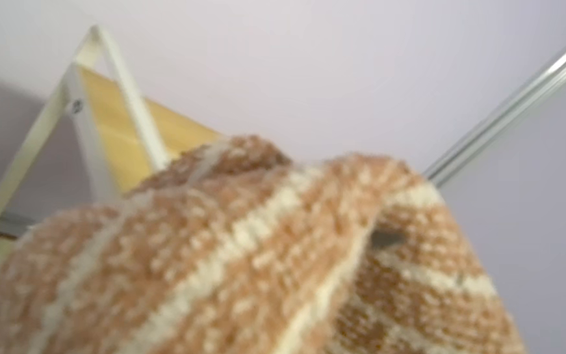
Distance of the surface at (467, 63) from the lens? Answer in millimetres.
753 millimetres

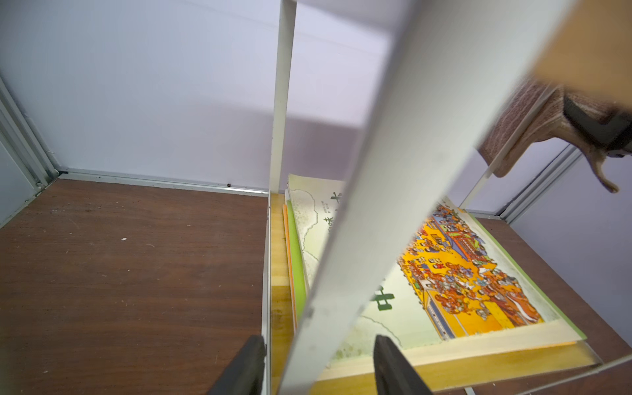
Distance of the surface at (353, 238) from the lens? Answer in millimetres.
38 millimetres

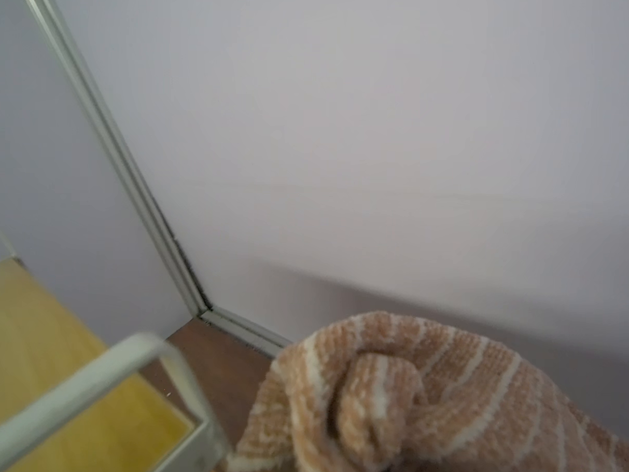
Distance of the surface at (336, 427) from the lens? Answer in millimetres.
67 millimetres

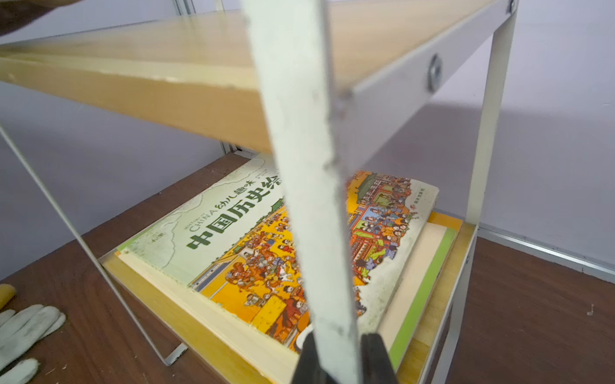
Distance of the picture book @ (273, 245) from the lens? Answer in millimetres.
267 millimetres

